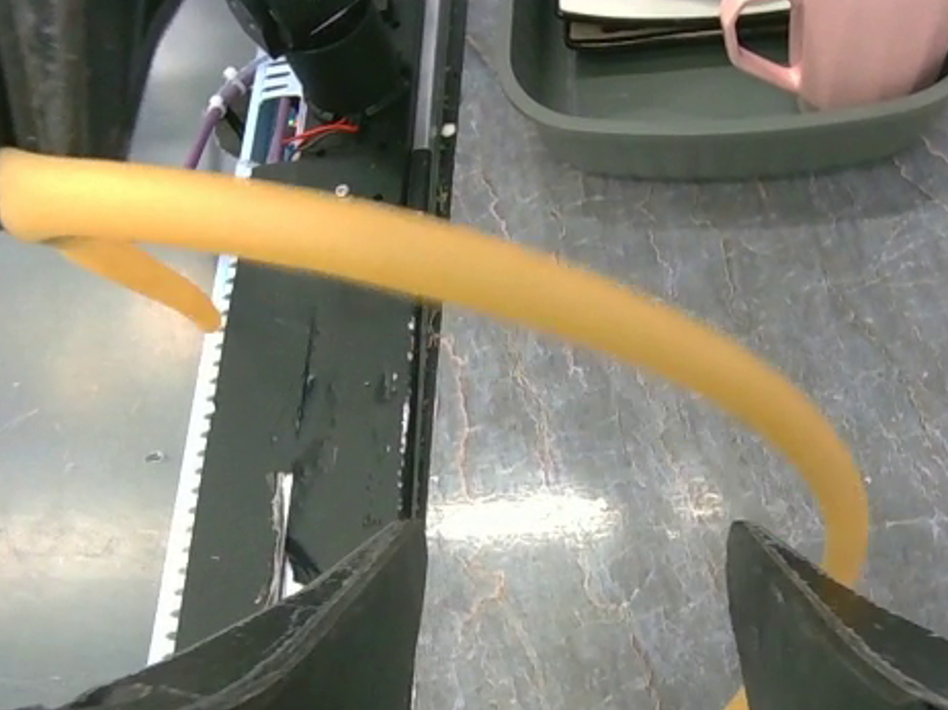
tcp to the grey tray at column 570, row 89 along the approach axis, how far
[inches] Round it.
~16 in
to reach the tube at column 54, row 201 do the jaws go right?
no
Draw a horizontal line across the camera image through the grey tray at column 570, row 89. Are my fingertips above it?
no
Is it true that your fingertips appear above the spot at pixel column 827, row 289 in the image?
no
